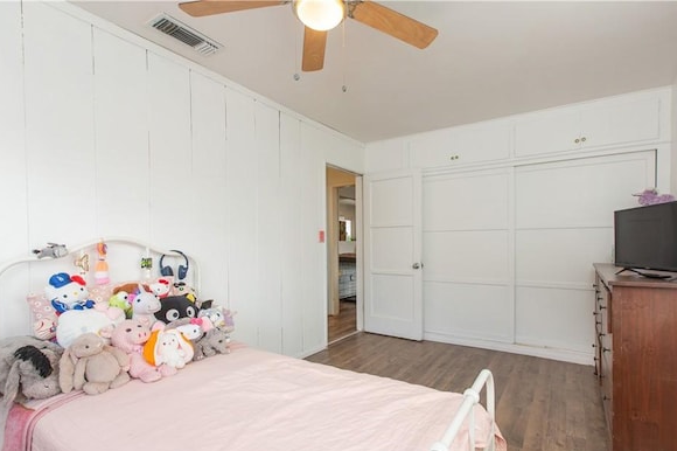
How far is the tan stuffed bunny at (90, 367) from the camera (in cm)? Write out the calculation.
Edge pixels: (59, 364), (129, 364)
True span ≈ 31.0 cm
Span in the image = 129 − 59 = 70 px
Focal length ≈ 330 px
Distance = focal length × true span / span in the image = 330 × 31.0 / 70 = 146.1 cm
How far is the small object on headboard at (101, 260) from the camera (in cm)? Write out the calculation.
Edge pixels: (99, 241), (102, 284)
True span ≈ 24.6 cm
Span in the image = √((102 − 99)² + (284 − 241)²) = 43 px
Distance = focal length × true span / span in the image = 330 × 24.6 / 43 = 188.8 cm
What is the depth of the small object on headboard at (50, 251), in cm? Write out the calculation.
Edge pixels: (31, 250), (68, 250)
True span ≈ 18.6 cm
Span in the image = 68 − 31 = 37 px
Distance = focal length × true span / span in the image = 330 × 18.6 / 37 = 165.9 cm
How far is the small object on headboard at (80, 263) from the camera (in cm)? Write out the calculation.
Edge pixels: (84, 251), (84, 278)
True span ≈ 15.1 cm
Span in the image = 278 − 251 = 27 px
Distance = focal length × true span / span in the image = 330 × 15.1 / 27 = 184.6 cm
